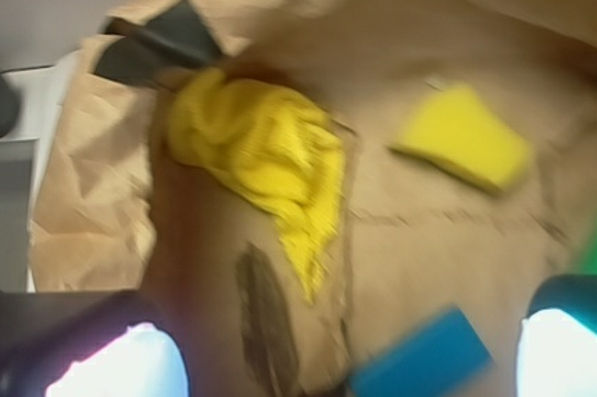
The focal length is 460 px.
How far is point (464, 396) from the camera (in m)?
0.21
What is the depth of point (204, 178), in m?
0.24
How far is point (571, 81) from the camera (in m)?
0.24
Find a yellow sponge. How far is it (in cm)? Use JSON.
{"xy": [467, 138], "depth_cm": 21.7}
